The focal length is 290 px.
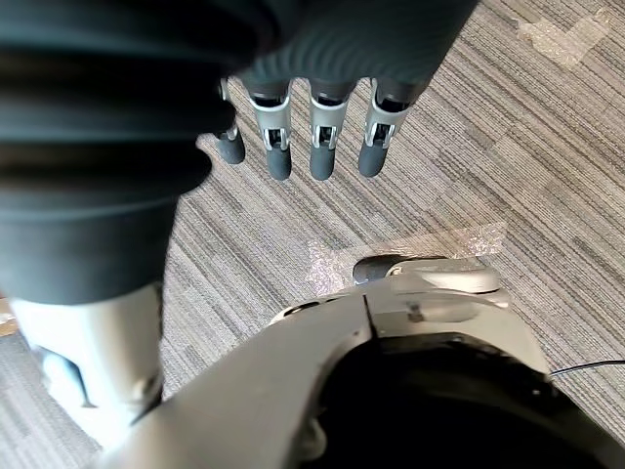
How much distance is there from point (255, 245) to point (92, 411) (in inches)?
21.38

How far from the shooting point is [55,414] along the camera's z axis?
0.692 meters

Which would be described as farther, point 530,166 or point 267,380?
point 530,166

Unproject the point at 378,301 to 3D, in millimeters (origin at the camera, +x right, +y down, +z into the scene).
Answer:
(39, 29, 154)

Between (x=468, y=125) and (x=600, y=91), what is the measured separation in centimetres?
23.1

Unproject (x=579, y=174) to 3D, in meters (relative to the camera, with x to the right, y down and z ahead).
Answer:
(0.485, -0.126, 0.515)

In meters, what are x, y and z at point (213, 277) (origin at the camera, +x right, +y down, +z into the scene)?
(-0.195, 0.066, 0.629)

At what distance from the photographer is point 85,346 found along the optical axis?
2.89 inches

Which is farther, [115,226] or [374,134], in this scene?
[374,134]

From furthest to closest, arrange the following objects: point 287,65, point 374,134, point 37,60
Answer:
1. point 374,134
2. point 287,65
3. point 37,60

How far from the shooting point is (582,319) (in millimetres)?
504

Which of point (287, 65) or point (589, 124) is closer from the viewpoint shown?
point (287, 65)

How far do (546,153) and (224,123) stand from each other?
0.664 metres

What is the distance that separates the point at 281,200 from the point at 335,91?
503 millimetres

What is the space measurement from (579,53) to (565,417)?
72.8 centimetres

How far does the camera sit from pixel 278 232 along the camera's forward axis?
24.23 inches

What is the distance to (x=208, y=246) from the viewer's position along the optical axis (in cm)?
63.9

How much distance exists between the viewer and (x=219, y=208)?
64.4 cm

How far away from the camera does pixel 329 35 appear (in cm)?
6.0

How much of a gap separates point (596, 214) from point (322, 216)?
0.479 metres

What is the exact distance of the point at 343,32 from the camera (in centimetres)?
6.1

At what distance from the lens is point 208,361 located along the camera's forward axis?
615 millimetres

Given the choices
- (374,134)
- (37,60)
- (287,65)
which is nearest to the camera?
(37,60)
